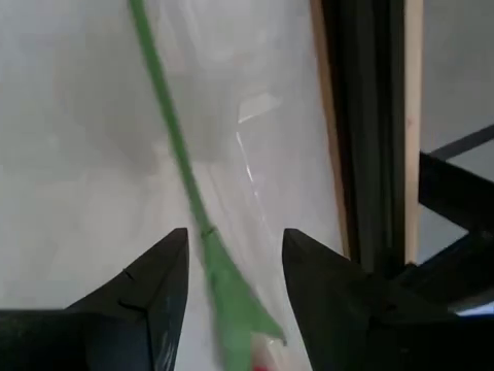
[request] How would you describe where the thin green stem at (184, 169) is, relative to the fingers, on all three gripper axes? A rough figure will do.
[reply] Reaching the thin green stem at (184, 169) means the fingers travel 2 cm left, 2 cm up and 3 cm forward.
